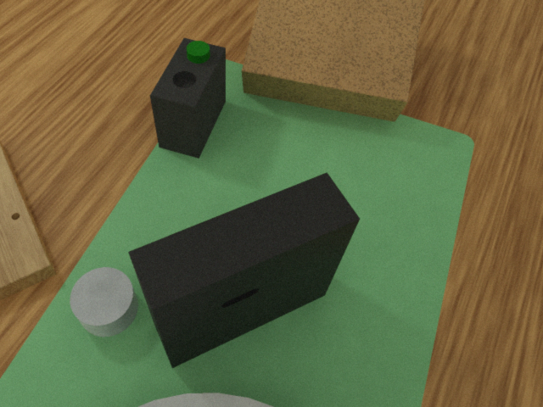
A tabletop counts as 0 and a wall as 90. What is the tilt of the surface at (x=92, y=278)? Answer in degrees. 0
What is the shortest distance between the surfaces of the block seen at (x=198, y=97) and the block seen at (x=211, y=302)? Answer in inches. 4.1
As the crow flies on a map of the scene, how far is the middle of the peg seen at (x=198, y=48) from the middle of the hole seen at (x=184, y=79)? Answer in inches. 1.0
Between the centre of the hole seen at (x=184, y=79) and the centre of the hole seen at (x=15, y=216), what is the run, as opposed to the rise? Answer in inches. 5.4
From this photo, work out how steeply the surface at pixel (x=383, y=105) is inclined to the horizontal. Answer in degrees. 71
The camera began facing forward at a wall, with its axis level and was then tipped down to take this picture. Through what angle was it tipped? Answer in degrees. 57
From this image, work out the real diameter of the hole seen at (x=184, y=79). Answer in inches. 0.6
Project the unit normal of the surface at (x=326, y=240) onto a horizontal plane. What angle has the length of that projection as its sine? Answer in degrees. 90
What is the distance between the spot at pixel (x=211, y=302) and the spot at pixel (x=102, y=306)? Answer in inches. 3.4
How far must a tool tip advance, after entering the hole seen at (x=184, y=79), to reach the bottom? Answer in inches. 0.3
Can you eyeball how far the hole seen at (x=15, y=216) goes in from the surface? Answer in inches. 0.2
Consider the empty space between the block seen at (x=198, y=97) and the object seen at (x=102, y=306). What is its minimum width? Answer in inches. 4.3
